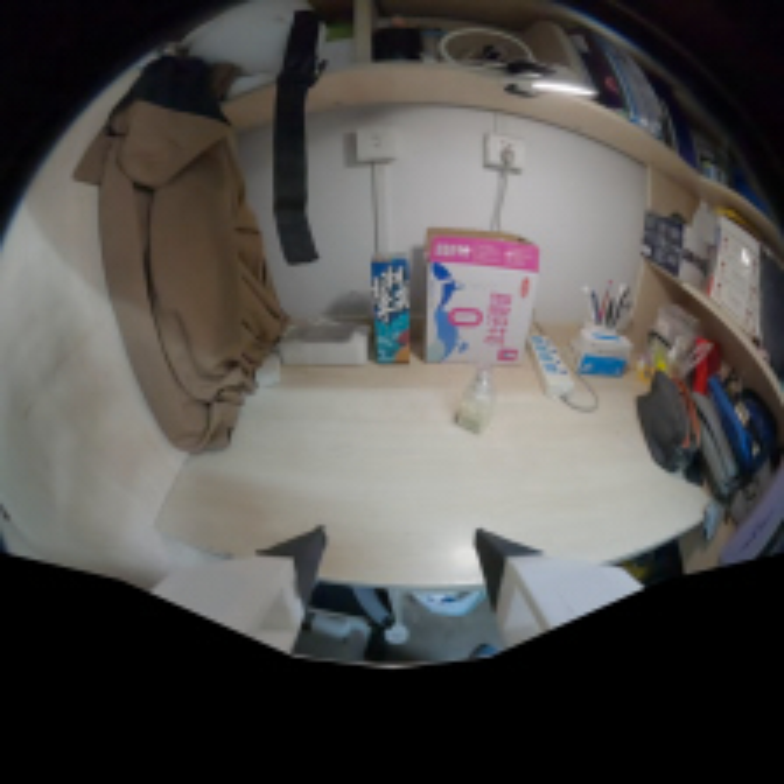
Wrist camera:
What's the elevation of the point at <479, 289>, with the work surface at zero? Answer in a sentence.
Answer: It's 17.9 centimetres up.
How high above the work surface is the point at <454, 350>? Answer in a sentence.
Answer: Its height is 3.7 centimetres.
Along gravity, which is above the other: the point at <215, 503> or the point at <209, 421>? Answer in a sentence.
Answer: It's the point at <209, 421>.
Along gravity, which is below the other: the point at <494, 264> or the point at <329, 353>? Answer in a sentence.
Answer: The point at <329, 353> is lower.
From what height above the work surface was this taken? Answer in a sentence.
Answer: It's 37.1 centimetres up.
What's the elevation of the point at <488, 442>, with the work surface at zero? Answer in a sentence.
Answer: It's 0.0 centimetres up.
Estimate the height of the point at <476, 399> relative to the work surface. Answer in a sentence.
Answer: Its height is 6.7 centimetres.
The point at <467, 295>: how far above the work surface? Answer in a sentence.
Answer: It's 16.5 centimetres up.
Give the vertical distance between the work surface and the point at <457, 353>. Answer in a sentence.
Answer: Its height is 2.9 centimetres.
